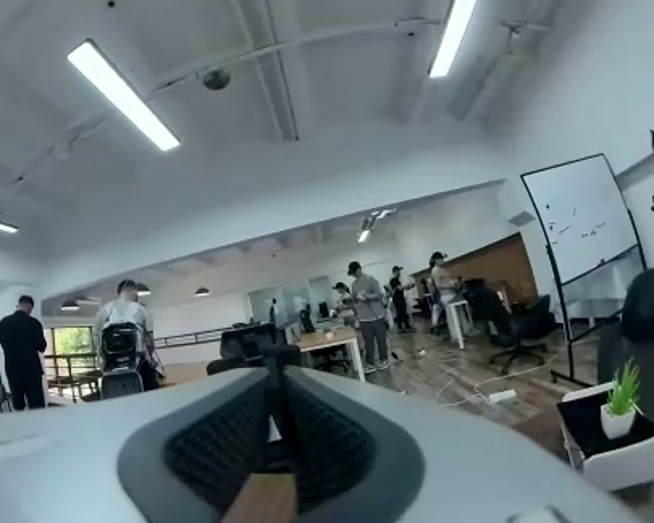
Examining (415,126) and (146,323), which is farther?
(415,126)

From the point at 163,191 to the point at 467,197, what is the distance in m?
4.99

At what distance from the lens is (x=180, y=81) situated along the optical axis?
1.33 meters

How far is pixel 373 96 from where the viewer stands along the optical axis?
277.4 centimetres

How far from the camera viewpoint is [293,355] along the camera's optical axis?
126.3 cm

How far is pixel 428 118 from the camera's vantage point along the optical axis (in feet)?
10.21

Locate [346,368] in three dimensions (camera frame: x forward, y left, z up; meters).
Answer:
(3.885, -0.353, -1.760)

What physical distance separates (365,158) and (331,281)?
2.85m

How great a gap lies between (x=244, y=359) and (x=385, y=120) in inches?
132.87

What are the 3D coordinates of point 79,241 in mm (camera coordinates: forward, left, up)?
(2850, 4141, 321)

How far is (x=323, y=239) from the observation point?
5399 mm

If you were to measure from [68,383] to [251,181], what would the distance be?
5026 mm

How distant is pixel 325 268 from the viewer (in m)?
5.29

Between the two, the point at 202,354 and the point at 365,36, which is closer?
the point at 365,36

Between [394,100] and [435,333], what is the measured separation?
4.13 metres

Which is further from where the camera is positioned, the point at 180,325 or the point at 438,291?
the point at 180,325

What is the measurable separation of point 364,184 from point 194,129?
7.378 feet

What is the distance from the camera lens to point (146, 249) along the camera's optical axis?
285.4cm

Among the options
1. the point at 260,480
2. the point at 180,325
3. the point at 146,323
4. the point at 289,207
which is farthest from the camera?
the point at 180,325

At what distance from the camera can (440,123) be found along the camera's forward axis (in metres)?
3.10

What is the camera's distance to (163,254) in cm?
284.8

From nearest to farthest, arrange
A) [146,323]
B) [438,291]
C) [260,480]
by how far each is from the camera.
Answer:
[260,480] < [146,323] < [438,291]

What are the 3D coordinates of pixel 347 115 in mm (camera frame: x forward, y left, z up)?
(3030, -338, 1964)
